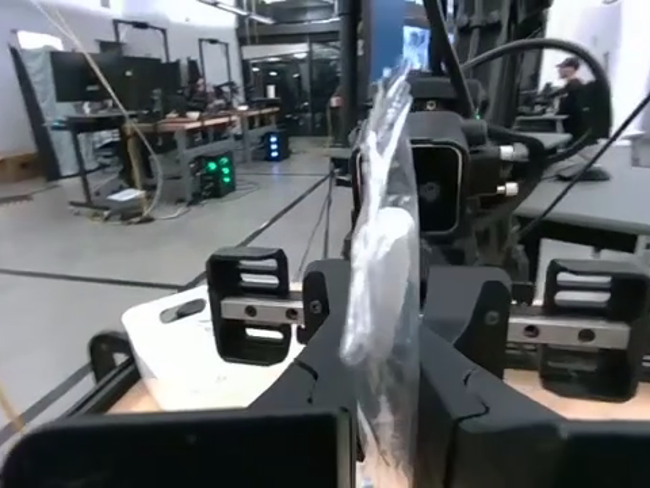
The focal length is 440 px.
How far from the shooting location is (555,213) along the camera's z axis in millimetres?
807

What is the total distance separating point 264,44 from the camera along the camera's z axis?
18.052ft

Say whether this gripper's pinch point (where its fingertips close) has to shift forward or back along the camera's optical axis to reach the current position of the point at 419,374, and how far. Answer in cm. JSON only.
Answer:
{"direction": "back", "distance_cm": 3.4}

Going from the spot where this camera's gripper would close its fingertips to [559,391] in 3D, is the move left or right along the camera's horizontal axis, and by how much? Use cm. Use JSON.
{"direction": "right", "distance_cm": 8.2}

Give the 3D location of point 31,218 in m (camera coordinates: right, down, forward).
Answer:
(-2.830, -0.241, 4.252)

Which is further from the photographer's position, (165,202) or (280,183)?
(280,183)

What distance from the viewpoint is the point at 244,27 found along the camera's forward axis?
5426mm

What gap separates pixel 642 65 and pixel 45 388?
18.456 ft

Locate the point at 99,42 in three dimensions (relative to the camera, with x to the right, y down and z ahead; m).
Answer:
(-2.524, -2.250, 4.935)

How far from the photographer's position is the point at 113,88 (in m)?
3.927

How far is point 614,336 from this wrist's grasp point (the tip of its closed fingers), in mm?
116

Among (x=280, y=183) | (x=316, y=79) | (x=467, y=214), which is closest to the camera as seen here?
(x=467, y=214)

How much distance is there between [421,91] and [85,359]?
220.9 centimetres

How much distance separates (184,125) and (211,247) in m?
1.590

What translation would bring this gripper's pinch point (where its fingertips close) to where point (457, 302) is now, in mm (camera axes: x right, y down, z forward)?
(34, 0, 43)

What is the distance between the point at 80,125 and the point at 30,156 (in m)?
1.945

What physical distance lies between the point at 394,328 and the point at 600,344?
13.4 centimetres

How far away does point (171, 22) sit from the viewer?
508.9cm

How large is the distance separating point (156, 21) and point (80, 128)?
1865 mm

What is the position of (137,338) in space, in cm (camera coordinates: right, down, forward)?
(-19.0, 9.5, 44.5)

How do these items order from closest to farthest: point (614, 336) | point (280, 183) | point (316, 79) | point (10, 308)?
point (614, 336) < point (10, 308) < point (280, 183) < point (316, 79)

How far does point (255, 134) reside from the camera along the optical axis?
18.538 ft

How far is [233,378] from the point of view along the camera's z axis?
361 millimetres

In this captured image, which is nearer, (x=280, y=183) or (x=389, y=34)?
(x=389, y=34)

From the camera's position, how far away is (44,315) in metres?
2.449

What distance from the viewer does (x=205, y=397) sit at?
336 mm
